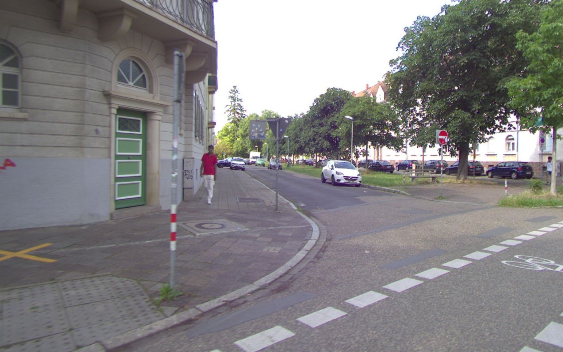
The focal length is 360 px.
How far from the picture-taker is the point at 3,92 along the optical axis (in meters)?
7.86

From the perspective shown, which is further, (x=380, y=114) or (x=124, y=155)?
(x=380, y=114)

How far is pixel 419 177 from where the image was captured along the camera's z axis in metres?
22.6

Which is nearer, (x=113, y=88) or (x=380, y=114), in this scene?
(x=113, y=88)

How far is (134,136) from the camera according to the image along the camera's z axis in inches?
363

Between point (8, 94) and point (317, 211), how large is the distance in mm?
8052

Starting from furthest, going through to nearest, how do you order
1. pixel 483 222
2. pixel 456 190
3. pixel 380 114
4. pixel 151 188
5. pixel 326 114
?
pixel 326 114, pixel 380 114, pixel 456 190, pixel 151 188, pixel 483 222

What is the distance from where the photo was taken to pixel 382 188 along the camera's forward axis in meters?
19.0

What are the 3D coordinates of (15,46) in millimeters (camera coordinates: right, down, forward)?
(-5058, -2382, 7149)

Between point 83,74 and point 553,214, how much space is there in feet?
40.0

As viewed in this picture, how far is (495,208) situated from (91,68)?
1172 centimetres

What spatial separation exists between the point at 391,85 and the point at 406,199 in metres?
13.0

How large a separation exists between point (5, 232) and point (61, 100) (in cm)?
253

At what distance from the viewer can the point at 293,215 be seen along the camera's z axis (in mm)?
10279

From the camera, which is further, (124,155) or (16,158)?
(124,155)

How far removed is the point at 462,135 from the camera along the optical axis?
64.9 feet

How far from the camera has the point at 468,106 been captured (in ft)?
69.4

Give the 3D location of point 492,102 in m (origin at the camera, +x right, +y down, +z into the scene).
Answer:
(12.25, -4.09, 20.07)

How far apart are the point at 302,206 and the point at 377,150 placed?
53.4 m

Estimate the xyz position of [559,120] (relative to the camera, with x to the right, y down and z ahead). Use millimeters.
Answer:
(10291, -1951, 12710)

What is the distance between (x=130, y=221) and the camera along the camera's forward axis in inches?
319

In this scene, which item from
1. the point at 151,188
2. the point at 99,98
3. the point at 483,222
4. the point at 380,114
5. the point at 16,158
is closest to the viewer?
the point at 16,158

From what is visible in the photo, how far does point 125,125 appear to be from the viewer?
433 inches
